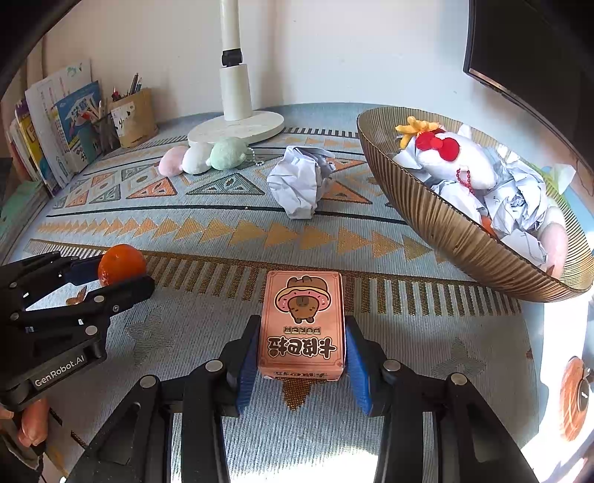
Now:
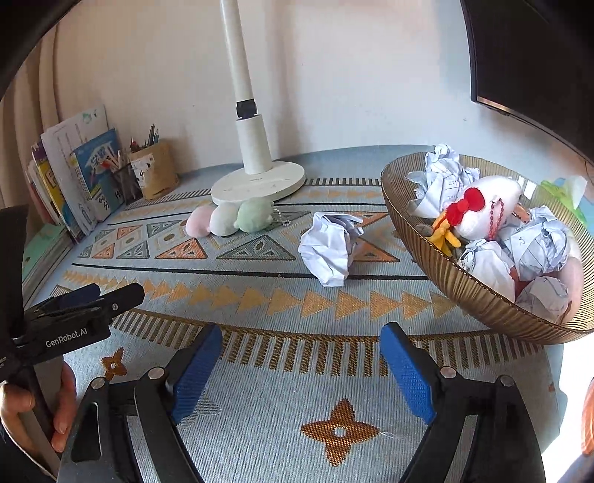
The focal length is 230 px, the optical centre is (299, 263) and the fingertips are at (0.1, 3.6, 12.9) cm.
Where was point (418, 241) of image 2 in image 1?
[389, 168]
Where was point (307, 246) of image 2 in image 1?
[276, 176]
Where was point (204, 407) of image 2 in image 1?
[157, 339]
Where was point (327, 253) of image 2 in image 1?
[296, 183]
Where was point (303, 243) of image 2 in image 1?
[272, 173]
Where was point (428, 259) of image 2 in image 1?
[399, 186]
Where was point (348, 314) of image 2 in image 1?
[314, 247]
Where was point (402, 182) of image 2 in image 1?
[381, 131]
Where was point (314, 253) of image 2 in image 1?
[282, 182]
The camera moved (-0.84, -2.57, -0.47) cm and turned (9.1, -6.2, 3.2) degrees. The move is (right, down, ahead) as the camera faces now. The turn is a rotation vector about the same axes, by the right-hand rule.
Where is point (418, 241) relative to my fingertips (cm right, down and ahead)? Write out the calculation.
Match in image 1: (389, 168)
Lens distortion: too large to triangulate
Depth by eye ≈ 11.9 cm
Right of the camera ≈ 6.8 cm
Down from the camera ≈ -1.3 cm
From the fingertips = (right, down, depth) - fingertips = (6.8, -1.3, 11.9) - (0.1, 3.6, 12.9) = (6.7, -4.9, -1.0) cm
Would the fingertips close on that exact spot? no
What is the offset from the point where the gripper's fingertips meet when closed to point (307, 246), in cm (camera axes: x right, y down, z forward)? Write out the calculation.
Match in image 1: (276, 176)
Lens distortion: too large to triangulate
Depth by eye ≈ 18.3 cm
Right of the camera = (x - centre x) * depth / focal length = (307 - 299) * 18.3 / 230 = 0.6 cm
Down from the camera = (y - centre y) * depth / focal length = (246 - 263) * 18.3 / 230 = -1.4 cm
From the fingertips = (right, down, depth) - fingertips = (0.6, -1.4, 18.3) - (0.1, 3.6, 12.9) = (0.5, -5.0, 5.4) cm
Would the fingertips close on that exact spot? no
